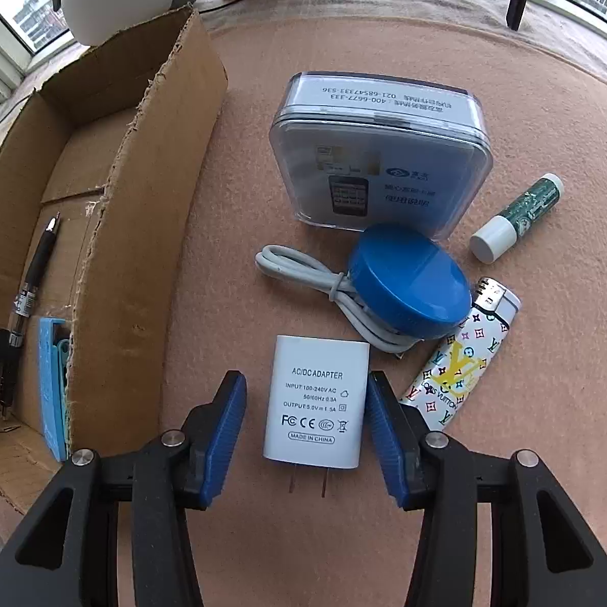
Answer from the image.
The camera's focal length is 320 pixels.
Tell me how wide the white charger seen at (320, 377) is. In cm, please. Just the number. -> 3.3
